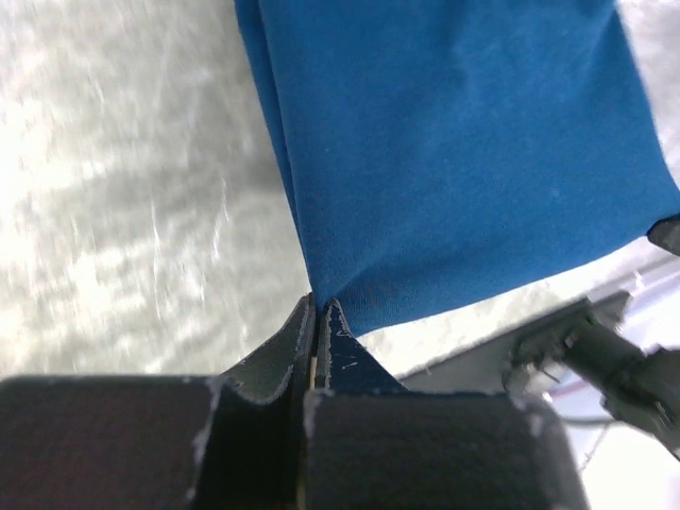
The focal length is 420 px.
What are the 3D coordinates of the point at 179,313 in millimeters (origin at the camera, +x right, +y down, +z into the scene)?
(-85, 30, 222)

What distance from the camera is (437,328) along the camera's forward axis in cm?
35.0

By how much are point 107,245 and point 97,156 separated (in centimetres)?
4.1

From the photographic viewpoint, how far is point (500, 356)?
430 millimetres

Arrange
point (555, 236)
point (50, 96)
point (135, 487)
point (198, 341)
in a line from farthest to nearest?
point (198, 341) > point (555, 236) > point (50, 96) > point (135, 487)

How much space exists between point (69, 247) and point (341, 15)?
0.515ft

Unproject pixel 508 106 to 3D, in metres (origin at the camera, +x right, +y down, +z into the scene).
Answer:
(0.088, -0.078, 0.213)

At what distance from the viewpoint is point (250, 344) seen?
0.256 meters

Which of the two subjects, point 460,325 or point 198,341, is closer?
point 198,341

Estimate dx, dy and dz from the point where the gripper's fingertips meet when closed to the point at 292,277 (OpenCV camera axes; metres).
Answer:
(-0.021, -0.006, 0.099)

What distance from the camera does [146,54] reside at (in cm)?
16.0

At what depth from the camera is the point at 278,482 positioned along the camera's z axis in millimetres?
66

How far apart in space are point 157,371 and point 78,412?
0.221 m

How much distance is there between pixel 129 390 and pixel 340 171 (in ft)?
0.536

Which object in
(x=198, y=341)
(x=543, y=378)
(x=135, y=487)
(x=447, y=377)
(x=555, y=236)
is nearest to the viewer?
(x=135, y=487)

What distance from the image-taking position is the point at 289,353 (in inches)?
3.66

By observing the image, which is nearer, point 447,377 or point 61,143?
point 61,143

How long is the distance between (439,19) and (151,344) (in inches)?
8.76

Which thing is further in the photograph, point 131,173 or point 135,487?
point 131,173

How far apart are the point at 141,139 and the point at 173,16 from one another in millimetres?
50

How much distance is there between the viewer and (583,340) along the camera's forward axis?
45.1 centimetres

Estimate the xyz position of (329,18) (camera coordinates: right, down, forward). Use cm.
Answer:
(-0.4, -10.5, 18.1)

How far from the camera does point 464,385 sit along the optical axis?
16.49 inches

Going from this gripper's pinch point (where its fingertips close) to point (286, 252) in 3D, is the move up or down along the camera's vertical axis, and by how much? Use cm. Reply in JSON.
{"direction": "up", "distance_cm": 2.1}

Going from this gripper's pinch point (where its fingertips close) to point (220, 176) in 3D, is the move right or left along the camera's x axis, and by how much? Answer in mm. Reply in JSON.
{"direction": "left", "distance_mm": 50}

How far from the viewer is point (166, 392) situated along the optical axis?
0.110 ft

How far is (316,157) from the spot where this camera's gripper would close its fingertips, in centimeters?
7.3
